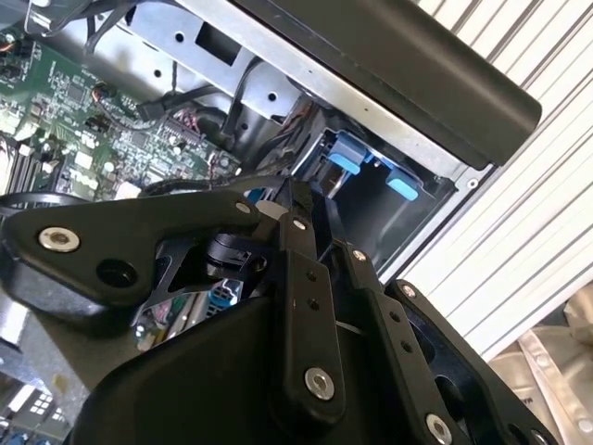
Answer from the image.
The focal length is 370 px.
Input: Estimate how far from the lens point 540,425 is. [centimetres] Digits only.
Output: 8.1
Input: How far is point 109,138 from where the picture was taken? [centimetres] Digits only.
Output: 31.3
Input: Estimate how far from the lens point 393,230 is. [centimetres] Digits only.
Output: 21.9
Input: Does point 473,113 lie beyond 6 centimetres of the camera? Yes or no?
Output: Yes
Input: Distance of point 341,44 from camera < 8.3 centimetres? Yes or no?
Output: No
